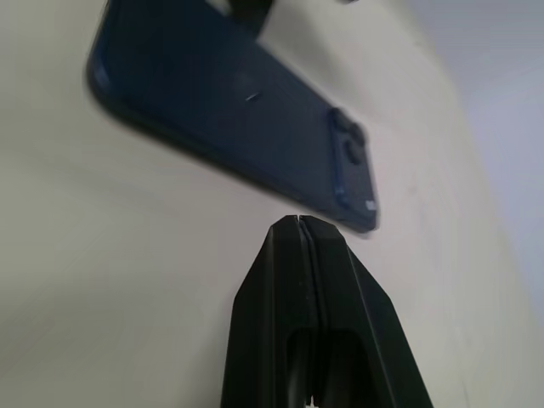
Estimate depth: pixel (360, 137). 24 centimeters.
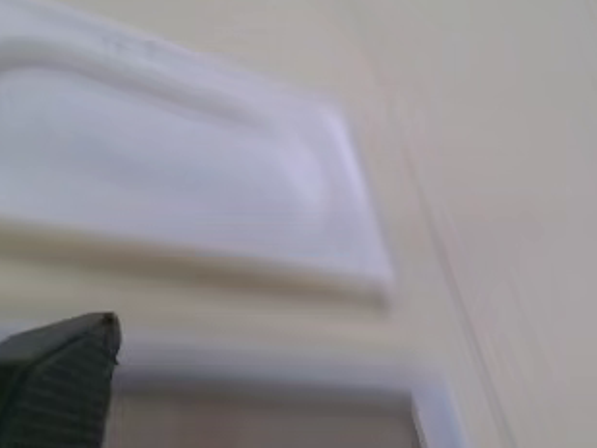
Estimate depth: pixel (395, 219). 32 centimeters.
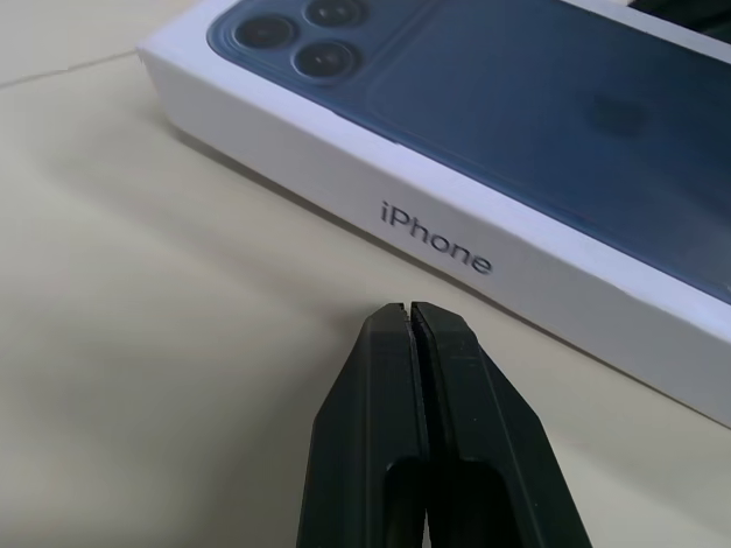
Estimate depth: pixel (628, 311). 9 centimeters.
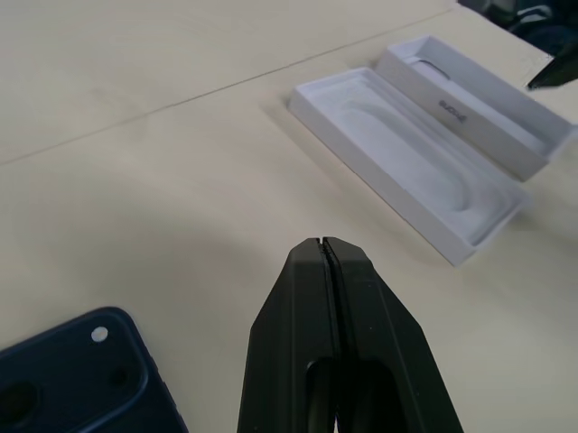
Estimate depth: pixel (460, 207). 26 centimeters.
